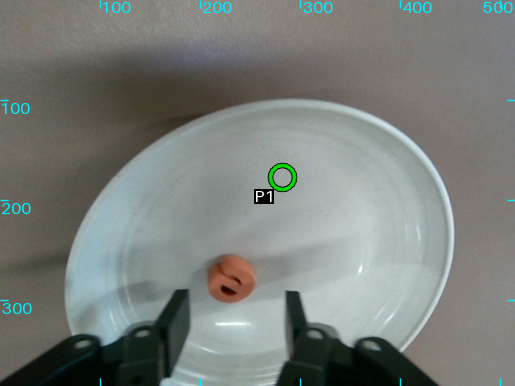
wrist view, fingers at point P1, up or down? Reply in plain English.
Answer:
To line up on point P1, the camera view shows the gripper should go up.
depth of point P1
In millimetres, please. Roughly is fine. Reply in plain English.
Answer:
From the lens, point P1 is about 158 mm away.
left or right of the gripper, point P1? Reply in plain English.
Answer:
For alignment with point P1, the direction of travel is right.
